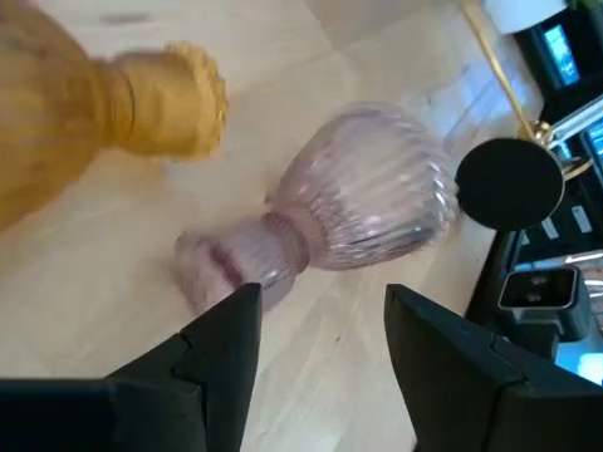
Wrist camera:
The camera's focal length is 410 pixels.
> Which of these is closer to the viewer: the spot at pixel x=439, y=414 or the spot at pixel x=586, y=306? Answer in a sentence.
The spot at pixel x=439, y=414 sits closer.
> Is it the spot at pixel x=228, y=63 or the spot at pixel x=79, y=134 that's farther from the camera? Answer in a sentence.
That's the spot at pixel x=228, y=63.
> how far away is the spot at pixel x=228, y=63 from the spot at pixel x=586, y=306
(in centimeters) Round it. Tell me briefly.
26 cm or so.
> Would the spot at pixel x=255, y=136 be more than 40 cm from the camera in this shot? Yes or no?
no
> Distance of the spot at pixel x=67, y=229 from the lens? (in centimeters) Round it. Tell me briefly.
Depth: 12 cm.
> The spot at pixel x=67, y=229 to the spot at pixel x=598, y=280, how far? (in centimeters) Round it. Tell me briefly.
Around 406 cm, point to point.
